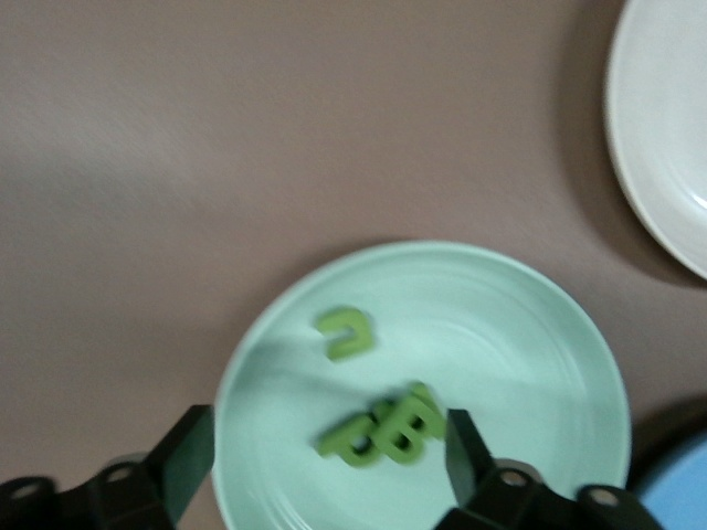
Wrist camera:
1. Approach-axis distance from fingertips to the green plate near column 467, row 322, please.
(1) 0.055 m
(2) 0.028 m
(1)
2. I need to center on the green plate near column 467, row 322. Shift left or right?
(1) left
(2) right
(2)
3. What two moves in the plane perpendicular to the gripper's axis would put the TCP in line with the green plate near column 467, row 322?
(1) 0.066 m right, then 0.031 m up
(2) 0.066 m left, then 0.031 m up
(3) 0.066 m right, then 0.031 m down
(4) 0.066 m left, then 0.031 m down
(1)
